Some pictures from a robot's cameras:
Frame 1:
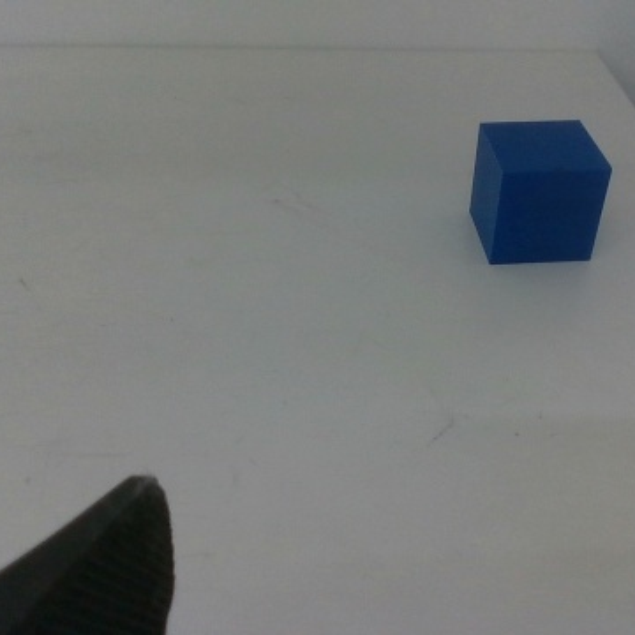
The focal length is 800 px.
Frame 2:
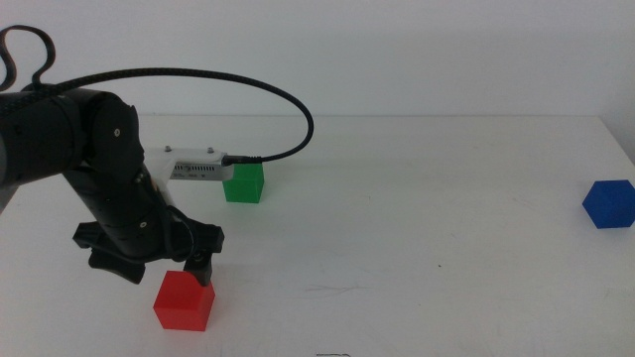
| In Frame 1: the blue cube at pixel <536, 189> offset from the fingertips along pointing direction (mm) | 257 |
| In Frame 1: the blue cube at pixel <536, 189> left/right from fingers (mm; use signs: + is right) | +67 |
